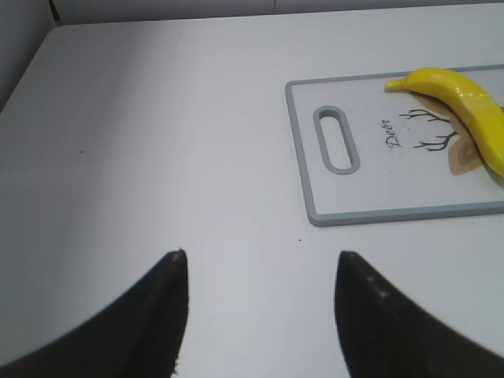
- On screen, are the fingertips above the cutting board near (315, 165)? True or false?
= False.
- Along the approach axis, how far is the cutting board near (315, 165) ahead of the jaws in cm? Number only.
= 31.1
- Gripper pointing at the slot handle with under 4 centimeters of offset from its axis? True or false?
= False.
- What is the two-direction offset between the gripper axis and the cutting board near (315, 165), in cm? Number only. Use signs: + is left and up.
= (-6.5, -6.7)
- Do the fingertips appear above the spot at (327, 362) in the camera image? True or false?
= True.
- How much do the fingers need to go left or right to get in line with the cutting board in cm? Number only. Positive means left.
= -6.5
